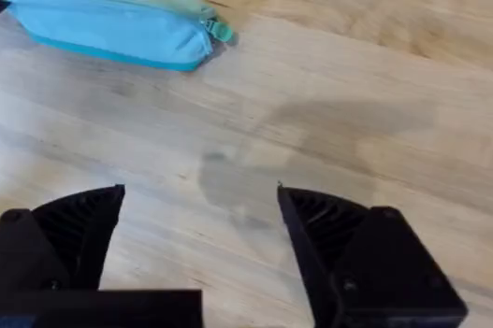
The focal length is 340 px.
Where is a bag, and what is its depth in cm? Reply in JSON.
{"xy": [114, 30], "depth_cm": 36.4}
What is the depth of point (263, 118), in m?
0.40
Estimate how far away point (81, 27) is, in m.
0.37
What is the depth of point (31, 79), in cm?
45.8
